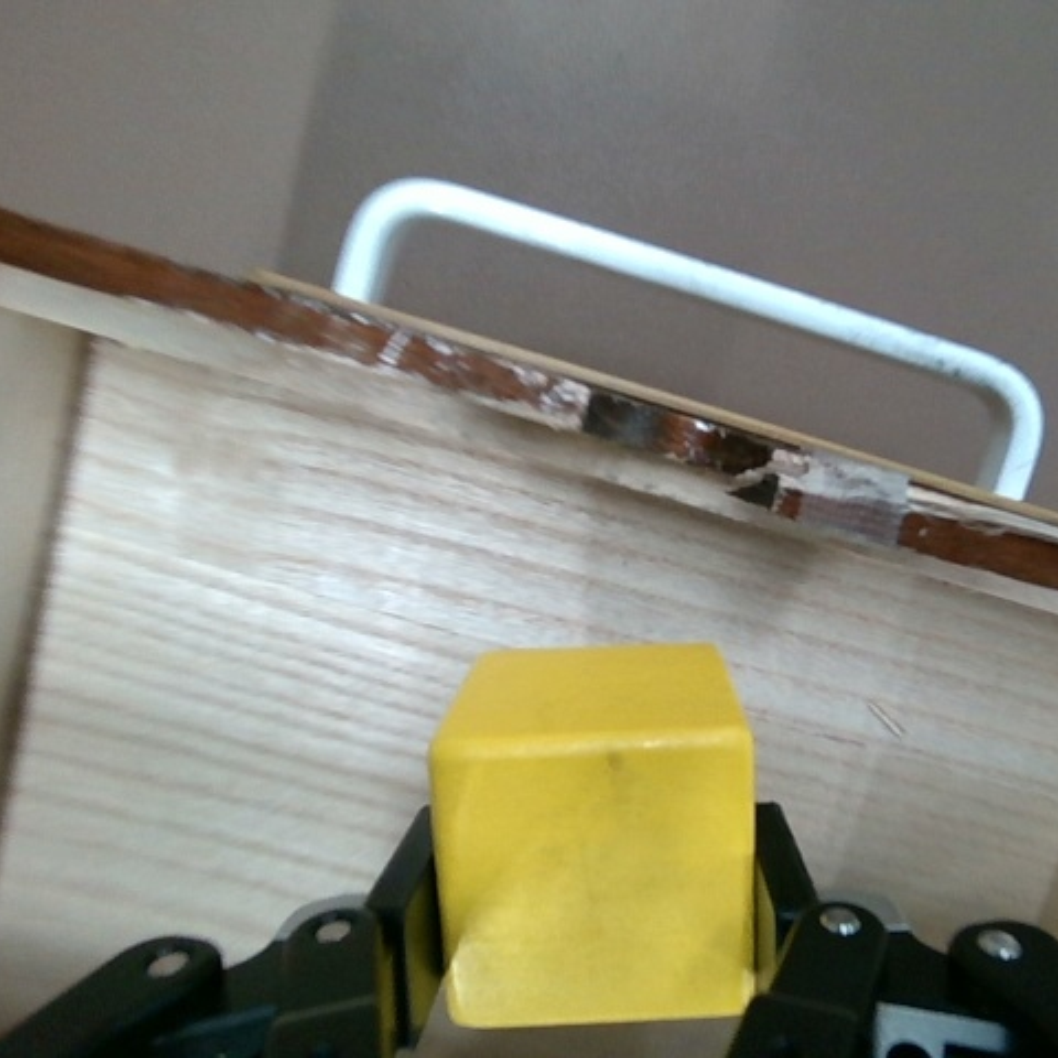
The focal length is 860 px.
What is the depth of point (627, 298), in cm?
33.3
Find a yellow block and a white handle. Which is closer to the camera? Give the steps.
Yellow block: at (591, 770), depth ≈ 13.6 cm
White handle: at (404, 199), depth ≈ 18.1 cm
Compare the depths: 13.6 < 18.1
Closer to the camera: yellow block
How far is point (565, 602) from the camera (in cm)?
23.3
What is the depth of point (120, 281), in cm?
15.8
